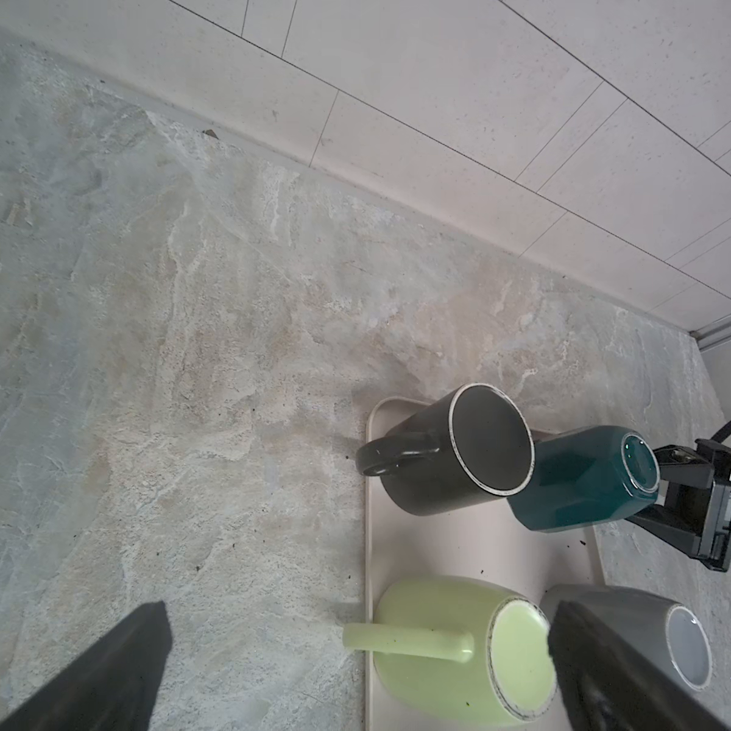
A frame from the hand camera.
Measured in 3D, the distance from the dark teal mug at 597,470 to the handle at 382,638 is 22.6 centimetres.
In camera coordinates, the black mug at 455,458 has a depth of 27.3 centimetres.
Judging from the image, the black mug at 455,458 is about 12.1 centimetres long.
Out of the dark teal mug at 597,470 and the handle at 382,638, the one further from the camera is the dark teal mug.
